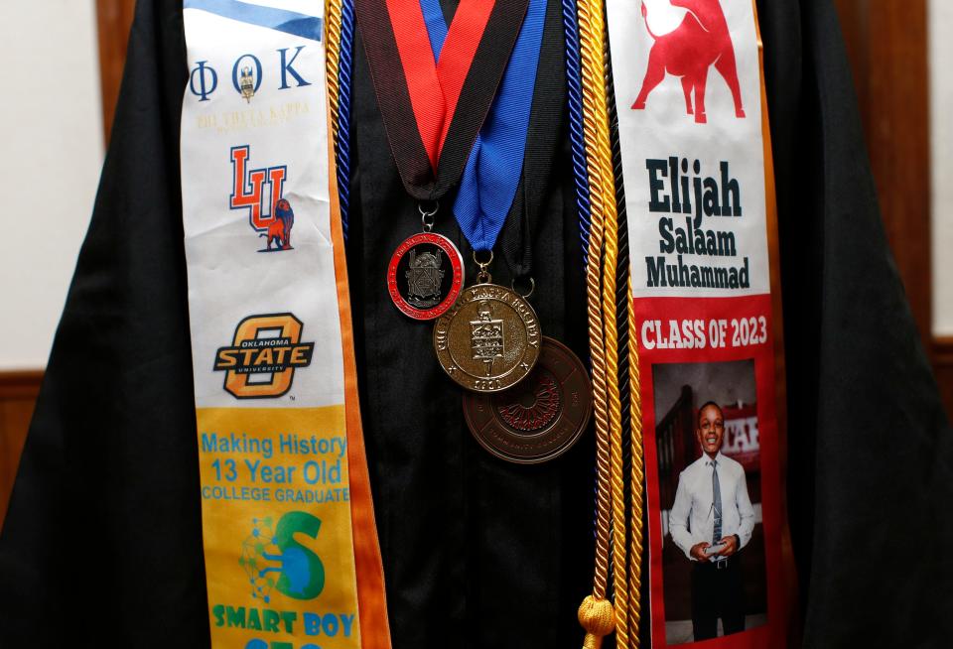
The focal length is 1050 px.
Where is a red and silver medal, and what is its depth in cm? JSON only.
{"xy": [425, 274], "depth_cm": 64.6}
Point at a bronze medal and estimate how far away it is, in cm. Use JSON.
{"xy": [534, 410], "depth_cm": 64.4}
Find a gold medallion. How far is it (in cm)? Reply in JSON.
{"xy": [487, 338], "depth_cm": 63.7}
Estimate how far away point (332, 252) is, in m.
0.661
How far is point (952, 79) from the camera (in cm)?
86.8
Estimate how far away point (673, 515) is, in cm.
65.0
